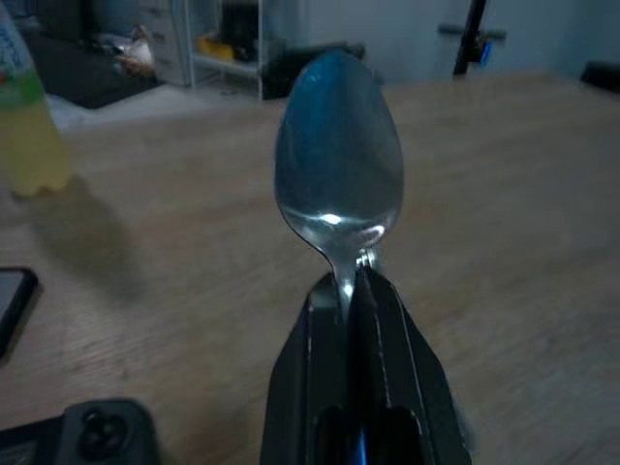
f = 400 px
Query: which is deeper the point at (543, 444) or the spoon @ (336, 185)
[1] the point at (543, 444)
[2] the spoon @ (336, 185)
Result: [1]
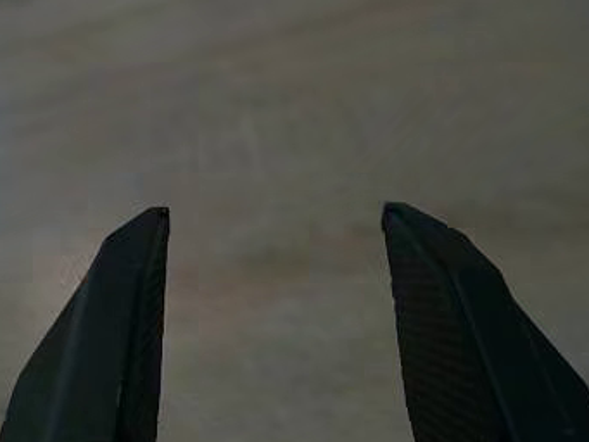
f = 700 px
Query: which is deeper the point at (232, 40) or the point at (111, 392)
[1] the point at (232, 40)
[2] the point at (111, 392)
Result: [1]
